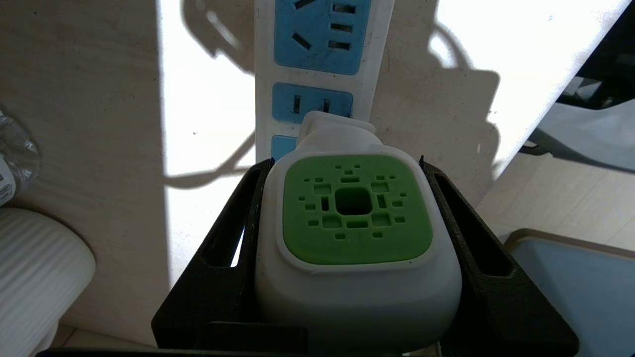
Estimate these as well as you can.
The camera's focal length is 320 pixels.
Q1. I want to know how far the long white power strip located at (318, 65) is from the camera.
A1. Depth: 0.140m.

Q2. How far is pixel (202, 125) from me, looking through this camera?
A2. It's about 0.203m away.

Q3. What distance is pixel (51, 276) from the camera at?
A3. About 0.242m from the camera.

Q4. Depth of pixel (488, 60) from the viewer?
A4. Roughly 0.166m from the viewpoint.

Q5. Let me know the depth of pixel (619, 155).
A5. The depth is 0.660m.

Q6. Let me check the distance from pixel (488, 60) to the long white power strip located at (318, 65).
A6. About 0.093m, straight-line.

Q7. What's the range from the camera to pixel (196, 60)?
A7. I'd estimate 0.181m.

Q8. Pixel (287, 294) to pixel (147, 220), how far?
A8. Best guess: 0.223m.

